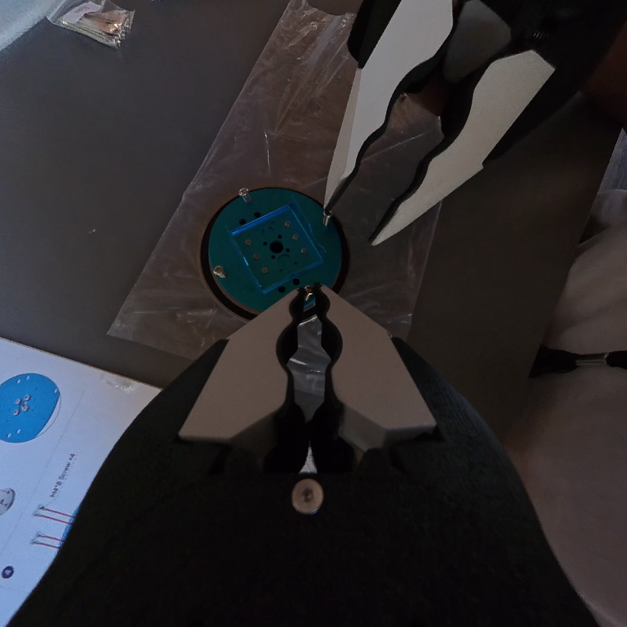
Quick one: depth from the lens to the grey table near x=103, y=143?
The depth is 182mm.
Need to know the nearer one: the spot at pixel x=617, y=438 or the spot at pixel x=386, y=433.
The spot at pixel x=386, y=433 is closer to the camera.
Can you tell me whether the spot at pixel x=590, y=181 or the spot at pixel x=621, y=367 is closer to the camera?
Should be the spot at pixel x=621, y=367.
